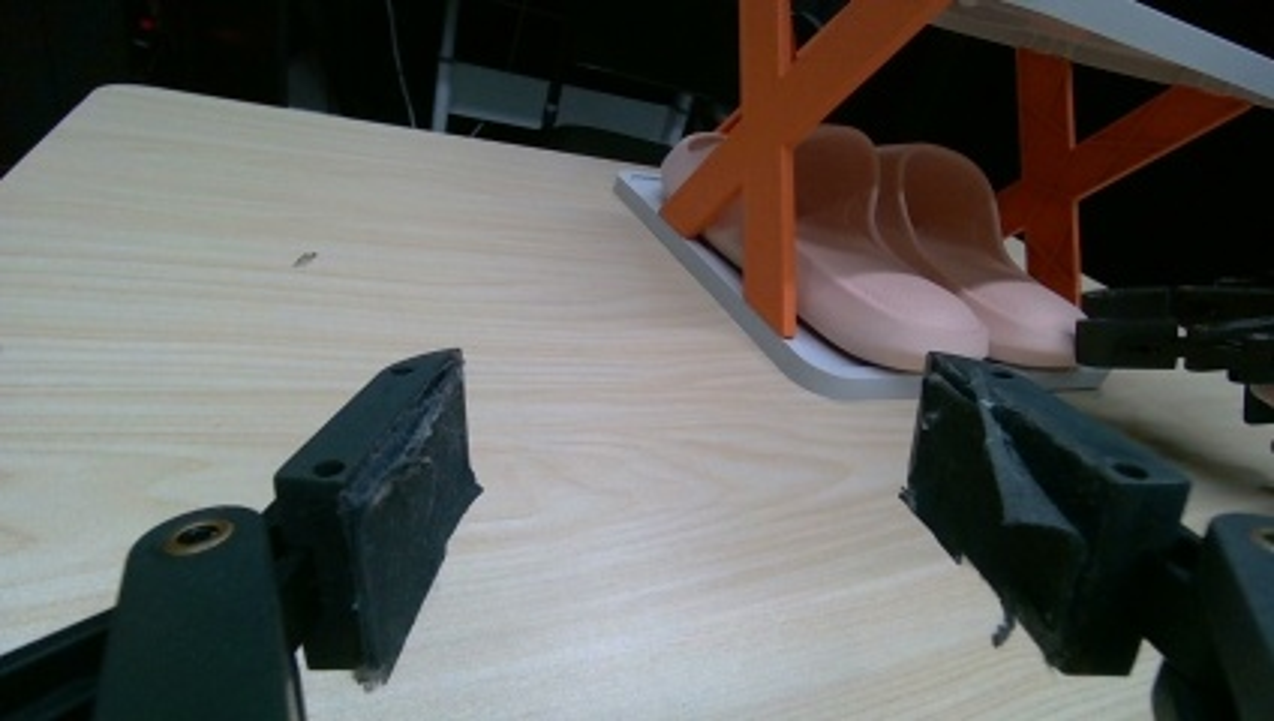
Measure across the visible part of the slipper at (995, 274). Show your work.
Real span ≈ 15.8 cm
Edges: (879, 148), (1074, 360)
Apparent span = √((1074 - 879)² + (360 - 148)²) = 288 px
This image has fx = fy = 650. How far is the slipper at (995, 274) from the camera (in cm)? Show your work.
Distance from the camera = focal length × real span / apparent span = 650 × 15.8 / 288 = 35.7 cm
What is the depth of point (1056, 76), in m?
0.409
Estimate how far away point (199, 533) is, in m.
0.063
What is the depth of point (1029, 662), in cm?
19.1
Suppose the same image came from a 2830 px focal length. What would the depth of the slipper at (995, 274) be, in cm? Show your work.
Distance from the camera = focal length × real span / apparent span = 2830 × 15.8 / 288 = 155.3 cm
